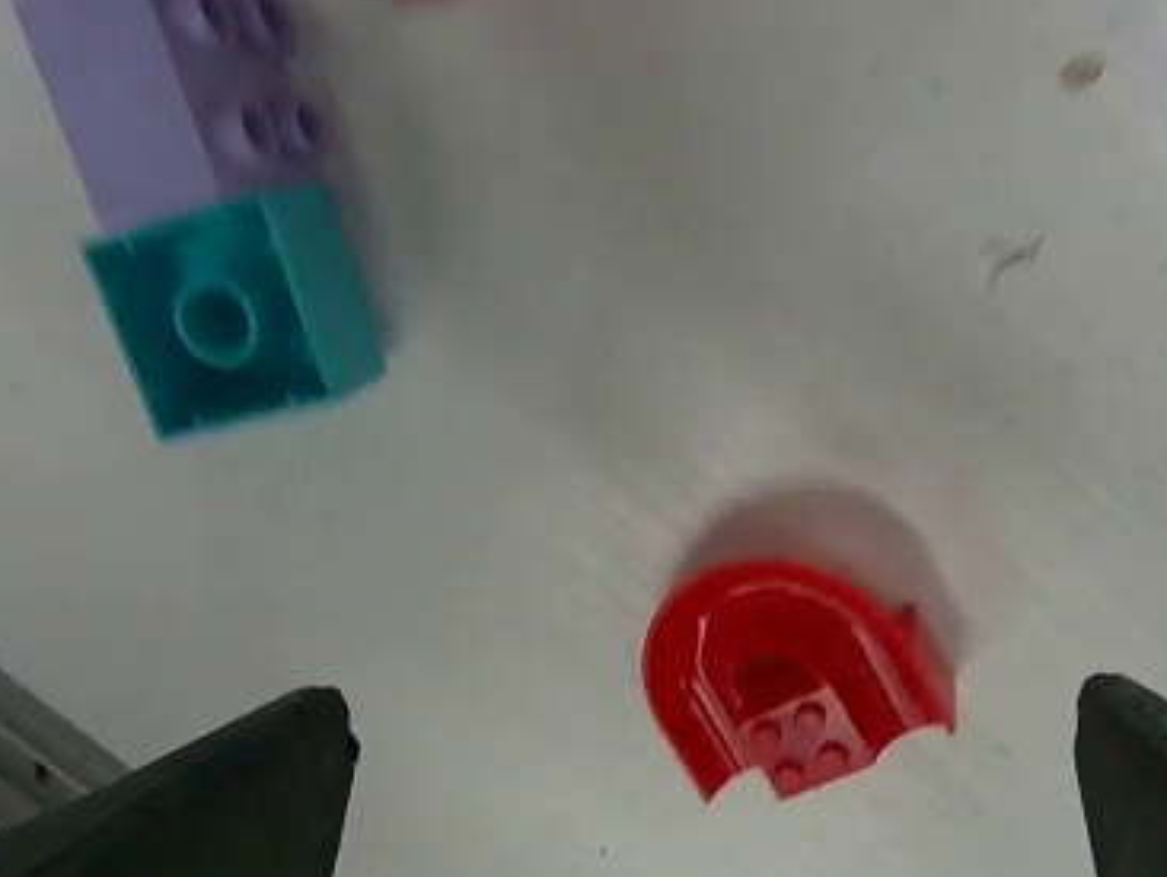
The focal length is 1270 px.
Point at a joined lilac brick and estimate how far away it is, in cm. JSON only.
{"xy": [164, 58], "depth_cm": 16.4}
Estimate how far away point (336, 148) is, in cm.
19.5
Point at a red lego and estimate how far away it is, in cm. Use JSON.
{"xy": [782, 671], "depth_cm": 20.4}
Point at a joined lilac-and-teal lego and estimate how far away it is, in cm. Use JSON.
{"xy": [243, 314], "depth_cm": 18.7}
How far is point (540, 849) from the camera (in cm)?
23.8
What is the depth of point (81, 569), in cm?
22.9
